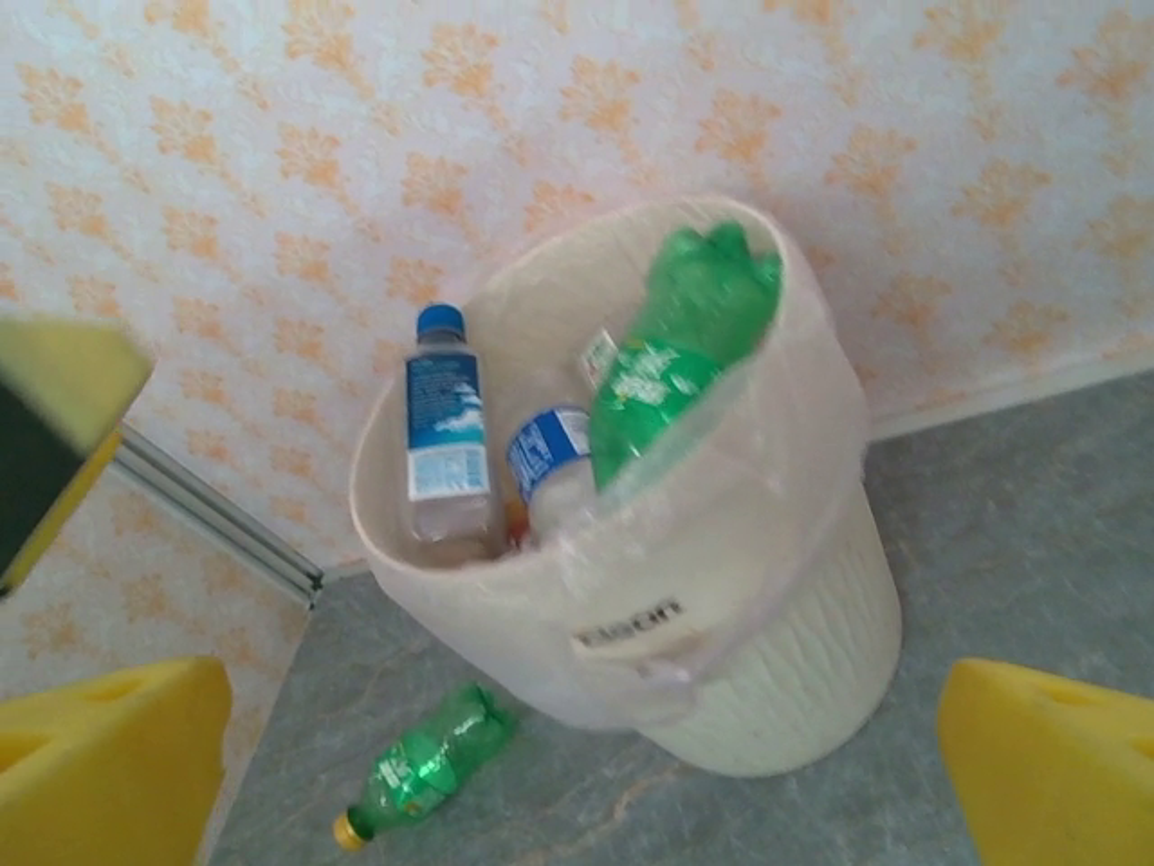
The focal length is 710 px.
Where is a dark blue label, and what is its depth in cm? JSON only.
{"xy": [554, 437], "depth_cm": 36.1}
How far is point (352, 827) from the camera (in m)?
0.56
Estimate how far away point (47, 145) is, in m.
0.54
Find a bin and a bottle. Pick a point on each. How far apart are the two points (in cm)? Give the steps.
Bin: at (714, 614), depth: about 30.9 cm
Bottle: at (435, 756), depth: about 55.6 cm
Difference in the image plane: about 25.1 cm
Depth difference = 55.6 - 30.9 = 24.7 cm
Straight-line distance = sqrt(difference in the image plane^2 + depth difference^2) = sqrt(25.1^2 + 24.7^2) = 35.2 cm
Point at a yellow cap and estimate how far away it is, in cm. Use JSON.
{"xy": [347, 838], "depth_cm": 55.5}
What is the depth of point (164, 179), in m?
0.55
